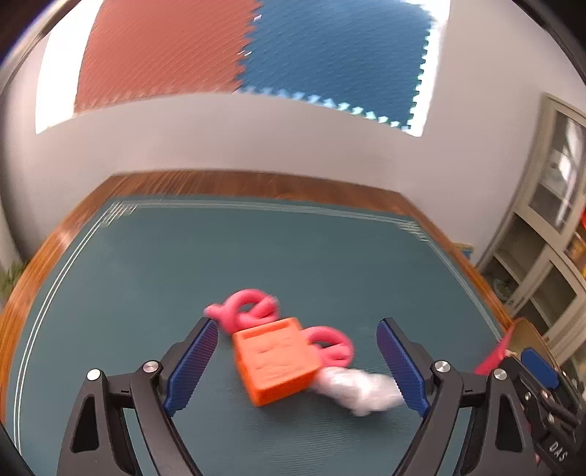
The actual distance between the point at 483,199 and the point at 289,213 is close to 103.0 cm.
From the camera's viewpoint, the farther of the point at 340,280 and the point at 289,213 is the point at 289,213.
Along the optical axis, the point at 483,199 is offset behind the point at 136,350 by 63.4 cm.
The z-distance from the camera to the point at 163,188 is 42.8 cm.
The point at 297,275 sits 28.3 cm from the camera.
